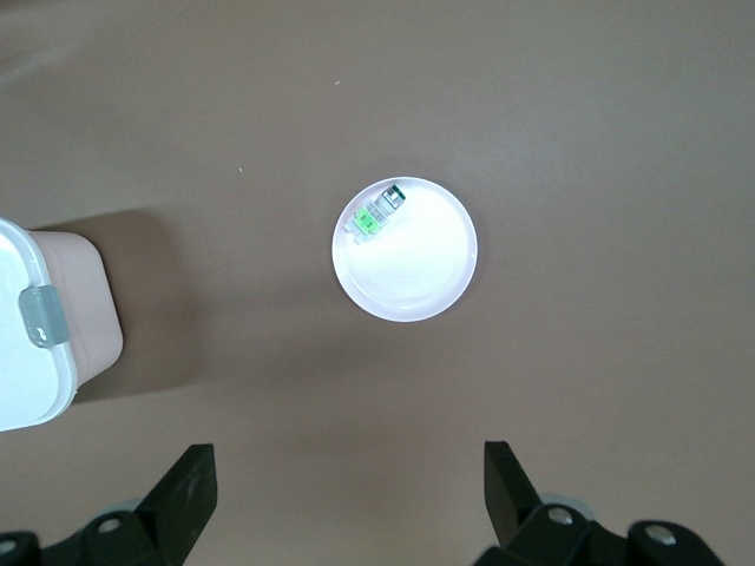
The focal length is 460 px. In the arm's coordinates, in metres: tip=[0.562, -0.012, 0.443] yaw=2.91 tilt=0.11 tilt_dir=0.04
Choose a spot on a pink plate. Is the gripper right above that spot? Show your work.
Pink plate: at (413, 264)
Where the gripper would land: (403, 281)
Offset right in the image ≈ 0.013 m
Offset up in the image ≈ 0.022 m
Image right, in the arm's axes = (cos(yaw), sin(yaw)) = (cos(2.91), sin(2.91)) = (-0.973, 0.230)
Image up, in the arm's axes = (-sin(yaw), cos(yaw)) = (-0.230, -0.973)
Move = offset right · image right + offset up · image up = 0.013 · (-0.973, 0.230) + 0.022 · (-0.230, -0.973) = (-0.018, -0.018) m
Target = tip + move = (0.562, -0.012) + (-0.018, -0.018) = (0.544, -0.030) m
Distance to move = √((-0.018)² + (-0.018)²) = 0.025 m
Lined up (within 0.02 m)? 0.025 ≥ 0.02, so no
